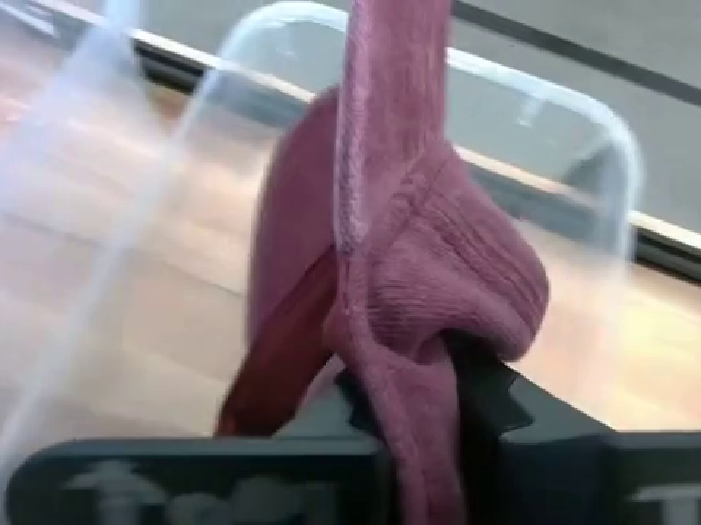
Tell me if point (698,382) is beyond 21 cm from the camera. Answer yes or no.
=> yes
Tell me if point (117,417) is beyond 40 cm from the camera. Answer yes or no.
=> no
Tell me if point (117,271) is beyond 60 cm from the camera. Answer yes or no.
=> no
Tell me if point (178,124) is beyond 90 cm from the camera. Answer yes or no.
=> no
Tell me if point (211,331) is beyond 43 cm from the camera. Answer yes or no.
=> no
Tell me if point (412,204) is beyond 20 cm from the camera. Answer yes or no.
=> no
